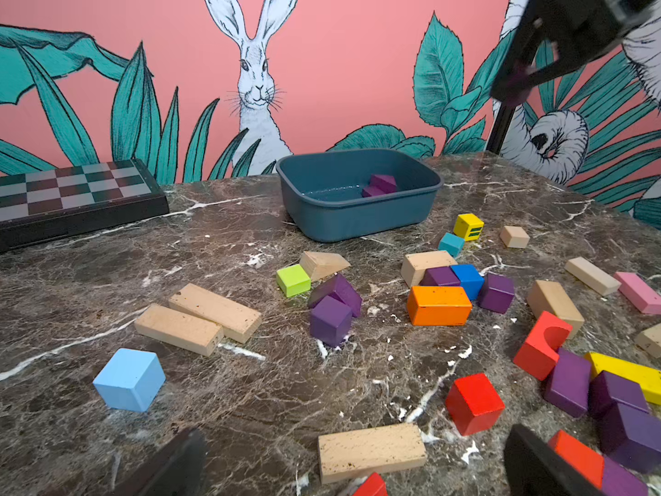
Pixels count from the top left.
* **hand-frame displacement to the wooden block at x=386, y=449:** 0.9 in to the right / 4.5 in down / 3.0 in forward
